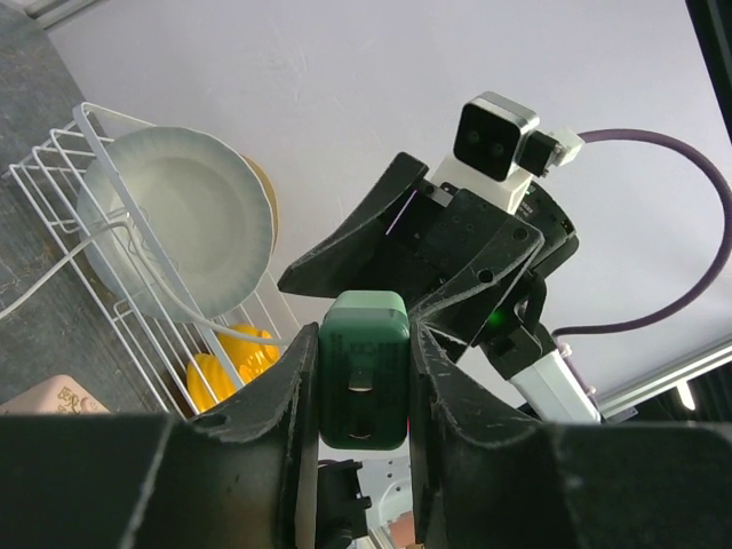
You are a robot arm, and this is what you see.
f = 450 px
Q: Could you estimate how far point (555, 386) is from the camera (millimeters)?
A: 436 mm.
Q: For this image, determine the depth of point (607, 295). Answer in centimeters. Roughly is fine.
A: 82 cm.
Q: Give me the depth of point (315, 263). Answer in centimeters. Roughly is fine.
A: 24 cm.
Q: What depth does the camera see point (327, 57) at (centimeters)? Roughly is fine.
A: 72 cm.
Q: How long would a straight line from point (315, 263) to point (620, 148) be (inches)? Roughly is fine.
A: 29 in.
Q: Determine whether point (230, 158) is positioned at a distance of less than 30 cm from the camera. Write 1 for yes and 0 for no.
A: 0
